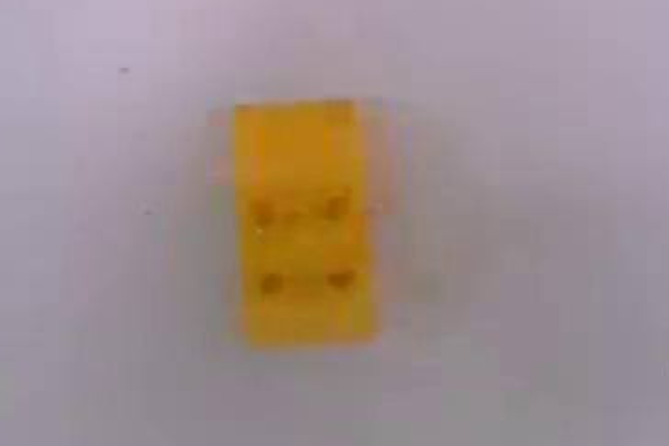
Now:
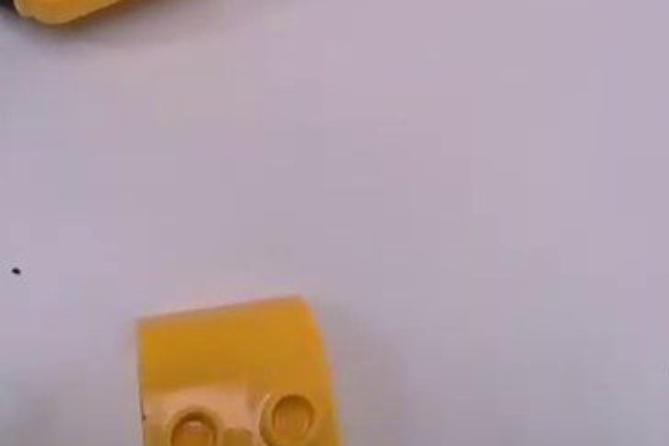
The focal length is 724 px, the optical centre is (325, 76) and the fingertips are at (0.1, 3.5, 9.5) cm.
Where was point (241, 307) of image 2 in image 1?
[301, 108]
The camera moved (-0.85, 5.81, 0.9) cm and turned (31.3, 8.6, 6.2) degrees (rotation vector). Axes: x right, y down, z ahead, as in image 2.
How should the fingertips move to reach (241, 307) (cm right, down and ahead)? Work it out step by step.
In image 1: (301, 108)
Lens distortion: small
Without the rotation = (301, 108) rotated by (-31.3, -8.6, -6.2) degrees = (201, 577)
Disparity in y = 577 − 307 = 270 px
Pixels from centre = 577 − 76 = 501 px
Depth = (focal length × move down − pixels from centre × move ahead) / disparity = (724 × 5.81 − 501 × 0.9) / 270 = (4206.44 − 450.9) / 270 = 3755.54 / 270 = 13.9 cm
Right of the camera = (x − centre x) × depth / focal length = (241 − 325) × 13.9 / 724 = -1.6 cm
Down from the camera = (y − centre y) × depth / focal length = (307 − 76) × 13.9 / 724 = 4.4 cm
Offset = (right, down, depth) − fingertips = (-1.6, 4.4, 13.9) − (0.1, 3.5, 9.5) = (-1.7, 0.9, 4.4) cm
Is that point where the fingertips would close? no
